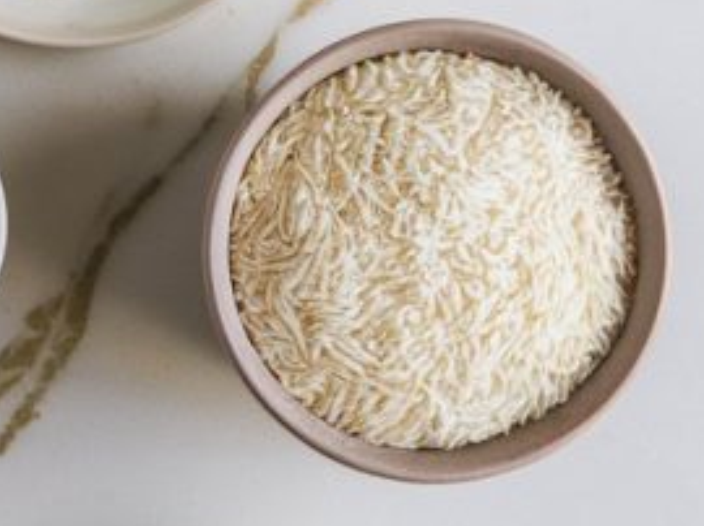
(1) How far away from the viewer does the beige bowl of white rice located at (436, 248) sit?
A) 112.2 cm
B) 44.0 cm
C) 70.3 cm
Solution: C) 70.3 cm
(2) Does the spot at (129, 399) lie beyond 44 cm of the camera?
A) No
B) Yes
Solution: B) Yes
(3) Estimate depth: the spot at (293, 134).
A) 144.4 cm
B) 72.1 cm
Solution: B) 72.1 cm
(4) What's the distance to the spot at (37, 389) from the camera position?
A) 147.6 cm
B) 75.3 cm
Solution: B) 75.3 cm
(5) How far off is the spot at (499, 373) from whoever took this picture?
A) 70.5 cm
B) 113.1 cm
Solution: A) 70.5 cm
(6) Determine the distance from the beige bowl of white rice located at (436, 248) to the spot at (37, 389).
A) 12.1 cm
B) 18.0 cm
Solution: A) 12.1 cm
